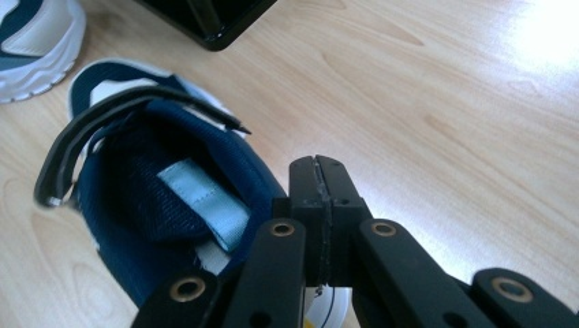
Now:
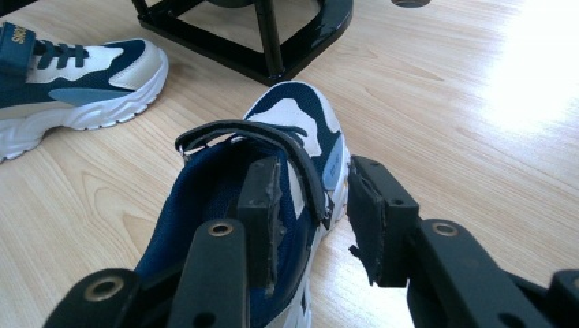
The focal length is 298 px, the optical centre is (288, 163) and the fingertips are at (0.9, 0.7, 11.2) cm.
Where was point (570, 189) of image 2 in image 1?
[546, 211]
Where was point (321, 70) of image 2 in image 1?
[273, 26]
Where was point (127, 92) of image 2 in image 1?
[32, 59]
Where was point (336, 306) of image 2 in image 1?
out of view
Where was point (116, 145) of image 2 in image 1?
[30, 124]
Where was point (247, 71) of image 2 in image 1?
[182, 28]
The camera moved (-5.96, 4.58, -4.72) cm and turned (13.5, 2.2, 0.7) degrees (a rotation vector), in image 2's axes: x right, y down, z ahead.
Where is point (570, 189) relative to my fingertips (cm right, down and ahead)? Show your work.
Match in image 1: (546, 211)
Lens distortion: small
Corrected for the turn = (546, 211) rotated by (-13.5, -2.2, -0.7) degrees = (544, 281)
Shift in y = 281 - 189 = 92 px
Pixels from centre = 281 - 163 = 118 px
Depth = (focal length × move down - pixels from centre × move ahead) / shift = (298 × 4.58 - 118 × (-4.72)) / 92 = (1364.84 - (-556.96)) / 92 = 1921.8 / 92 = 20.9 cm
Right of the camera = (x - centre x) × depth / focal length = (570 - 288) × 20.9 / 298 = 19.8 cm
Down from the camera = (y - centre y) × depth / focal length = (189 - 163) × 20.9 / 298 = 1.8 cm
From the fingertips = (right, down, depth) - fingertips = (19.8, 1.8, 20.9) - (0.9, 0.7, 11.2) = (18.9, 1.1, 9.7) cm
Between the fingers? no
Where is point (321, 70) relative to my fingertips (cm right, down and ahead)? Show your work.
Match in image 1: (273, 26)
Lens distortion: small
Corrected for the turn = (273, 26) rotated by (-13.5, -2.2, -0.7) degrees = (262, 104)
Shift in x = 262 - 321 = -59 px
Pixels from centre = 262 - 288 = -26 px
Depth = (focal length × move right - pixels from centre × move ahead) / shift = (298 × (-5.96) - (-26) × (-4.72)) / (-59) = (-1776.08 - 122.72) / (-59) = -1898.8 / (-59) = 32.2 cm
Right of the camera = (x - centre x) × depth / focal length = (321 - 288) × 32.2 / 298 = 3.6 cm
Down from the camera = (y - centre y) × depth / focal length = (70 - 163) × 32.2 / 298 = -10.0 cm
From the fingertips = (right, down, depth) - fingertips = (3.6, -10.0, 32.2) - (0.9, 0.7, 11.2) = (2.7, -10.7, 21.0) cm
Between the fingers? no
